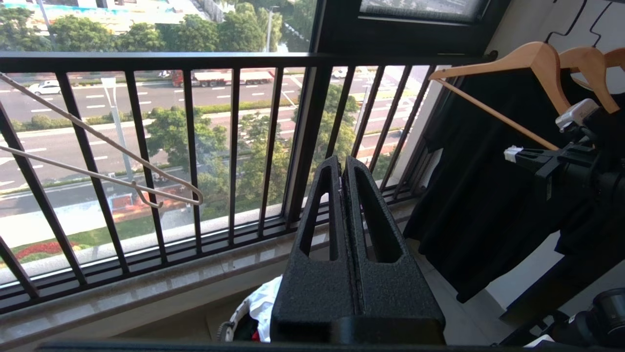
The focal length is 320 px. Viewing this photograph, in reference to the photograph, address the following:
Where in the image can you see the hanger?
[200, 197]

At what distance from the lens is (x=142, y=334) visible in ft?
3.470
